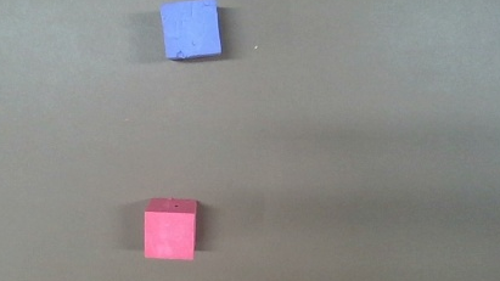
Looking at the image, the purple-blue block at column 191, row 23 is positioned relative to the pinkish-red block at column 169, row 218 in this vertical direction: up.
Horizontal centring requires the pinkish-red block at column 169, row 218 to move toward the right.
